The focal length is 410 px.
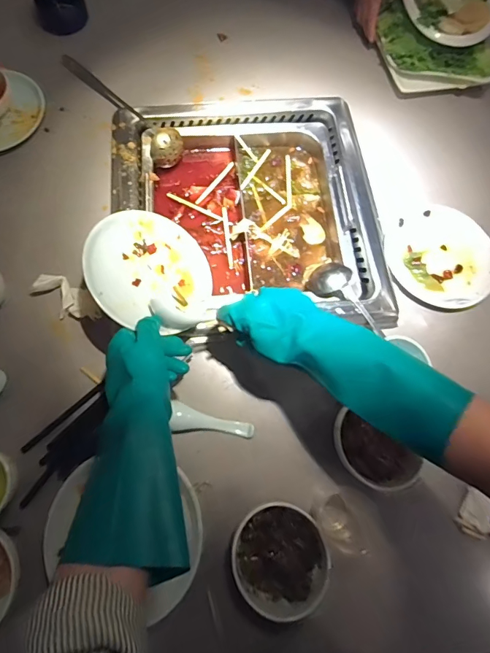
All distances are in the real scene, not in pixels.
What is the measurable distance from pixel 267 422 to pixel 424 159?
22.91 inches

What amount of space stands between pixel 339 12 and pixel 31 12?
2.090 feet

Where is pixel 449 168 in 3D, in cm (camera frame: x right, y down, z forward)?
(38.3, -30.3, 77.9)

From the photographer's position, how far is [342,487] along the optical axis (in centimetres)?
59.2

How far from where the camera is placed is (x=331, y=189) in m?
0.69

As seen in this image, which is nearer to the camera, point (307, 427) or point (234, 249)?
point (307, 427)

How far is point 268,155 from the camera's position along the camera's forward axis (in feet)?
2.43

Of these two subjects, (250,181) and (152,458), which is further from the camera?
(250,181)

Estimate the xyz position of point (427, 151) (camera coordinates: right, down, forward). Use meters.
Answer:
(0.349, -0.341, 0.782)

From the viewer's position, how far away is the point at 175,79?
0.69 meters

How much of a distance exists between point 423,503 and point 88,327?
507 mm

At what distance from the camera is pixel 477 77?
721 millimetres

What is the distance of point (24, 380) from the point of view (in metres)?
0.58

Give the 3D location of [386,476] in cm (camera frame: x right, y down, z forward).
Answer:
(17.8, 18.4, 60.3)

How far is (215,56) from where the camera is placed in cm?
72.7

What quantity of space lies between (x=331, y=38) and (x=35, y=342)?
791mm

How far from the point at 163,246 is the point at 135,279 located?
0.237 ft

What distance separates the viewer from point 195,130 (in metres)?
0.69

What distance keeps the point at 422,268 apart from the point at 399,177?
9.96 inches

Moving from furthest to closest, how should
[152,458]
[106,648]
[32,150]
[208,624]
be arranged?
[32,150]
[208,624]
[152,458]
[106,648]

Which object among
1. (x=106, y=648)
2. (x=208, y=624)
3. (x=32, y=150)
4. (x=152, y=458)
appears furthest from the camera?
(x=32, y=150)

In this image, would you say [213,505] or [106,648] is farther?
[213,505]

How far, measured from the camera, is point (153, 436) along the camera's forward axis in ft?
1.36
